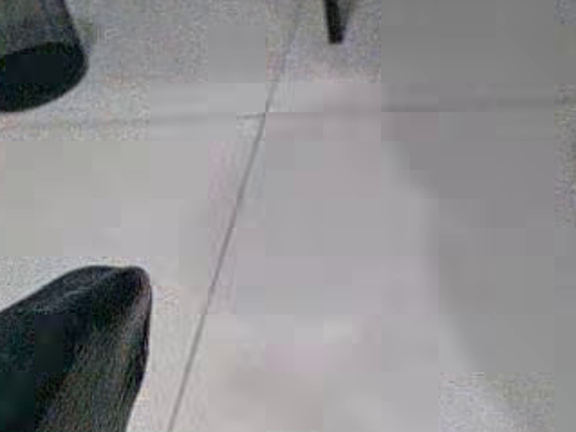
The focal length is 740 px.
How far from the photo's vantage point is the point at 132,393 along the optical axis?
0.105 m

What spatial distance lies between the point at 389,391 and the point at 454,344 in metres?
0.086

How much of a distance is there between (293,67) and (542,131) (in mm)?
412

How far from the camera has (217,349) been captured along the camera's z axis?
0.792m

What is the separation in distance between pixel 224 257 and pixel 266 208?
0.090 m

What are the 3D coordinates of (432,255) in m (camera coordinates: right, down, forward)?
(0.166, 0.047, 0.831)

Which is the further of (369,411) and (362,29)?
(362,29)

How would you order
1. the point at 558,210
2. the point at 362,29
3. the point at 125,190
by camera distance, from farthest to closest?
the point at 362,29 > the point at 125,190 > the point at 558,210

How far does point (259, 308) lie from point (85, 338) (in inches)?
29.56

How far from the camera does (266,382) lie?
29.61 inches

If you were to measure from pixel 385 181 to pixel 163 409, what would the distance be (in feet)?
1.285

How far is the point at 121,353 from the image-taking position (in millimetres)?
93

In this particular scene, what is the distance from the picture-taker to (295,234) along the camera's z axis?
0.894 metres

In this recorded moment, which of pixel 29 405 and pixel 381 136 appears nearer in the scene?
pixel 29 405

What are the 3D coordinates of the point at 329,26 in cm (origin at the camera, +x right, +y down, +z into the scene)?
(7.0, -30.7, 119.8)

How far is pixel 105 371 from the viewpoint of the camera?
86 mm

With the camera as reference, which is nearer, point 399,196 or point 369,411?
point 369,411

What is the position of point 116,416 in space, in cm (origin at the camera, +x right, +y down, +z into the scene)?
(-2.1, 2.5, 9.3)

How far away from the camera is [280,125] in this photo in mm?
1061

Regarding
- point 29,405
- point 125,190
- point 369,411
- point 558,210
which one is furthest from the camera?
point 125,190

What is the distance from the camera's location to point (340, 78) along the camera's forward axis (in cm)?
112.7

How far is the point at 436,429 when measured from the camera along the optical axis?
674 millimetres
